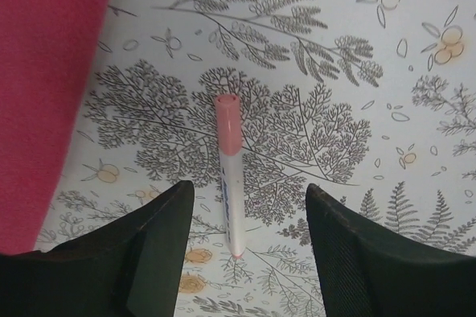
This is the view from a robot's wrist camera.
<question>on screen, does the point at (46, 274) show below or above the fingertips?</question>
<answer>Below</answer>
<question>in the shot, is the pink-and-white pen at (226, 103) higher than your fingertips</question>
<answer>Yes</answer>
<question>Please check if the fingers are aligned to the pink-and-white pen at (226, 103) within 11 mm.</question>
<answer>No</answer>
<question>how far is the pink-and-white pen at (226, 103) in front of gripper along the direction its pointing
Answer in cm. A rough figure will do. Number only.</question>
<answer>4</answer>
